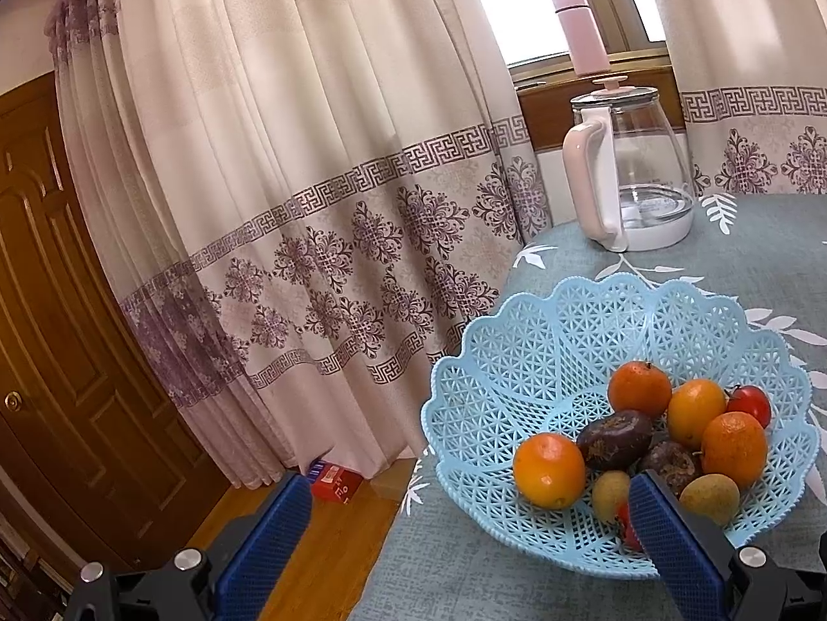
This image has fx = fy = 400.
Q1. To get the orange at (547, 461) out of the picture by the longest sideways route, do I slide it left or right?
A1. left

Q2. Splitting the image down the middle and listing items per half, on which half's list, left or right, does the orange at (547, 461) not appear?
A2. left

